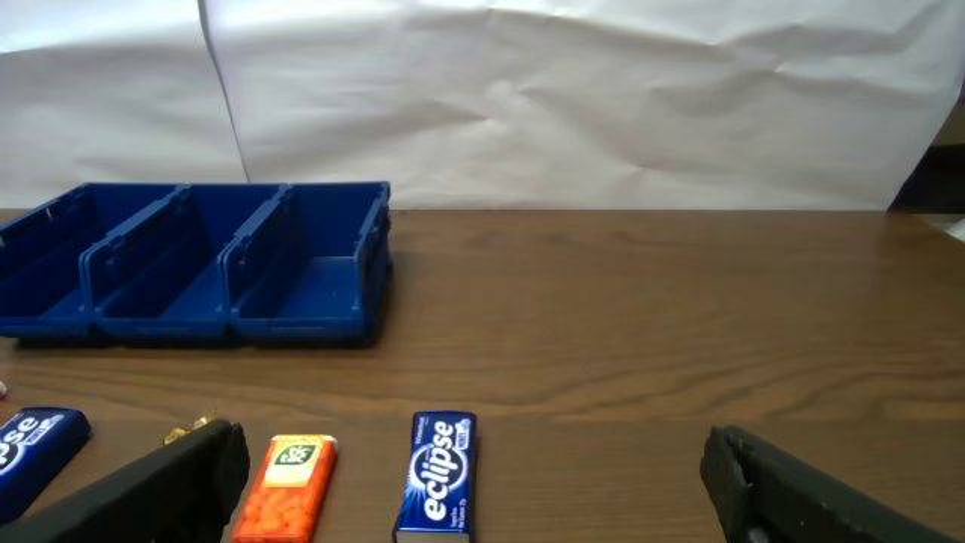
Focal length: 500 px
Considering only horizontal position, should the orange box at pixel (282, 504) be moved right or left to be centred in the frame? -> right
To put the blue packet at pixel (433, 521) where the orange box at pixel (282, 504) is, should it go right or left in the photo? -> left
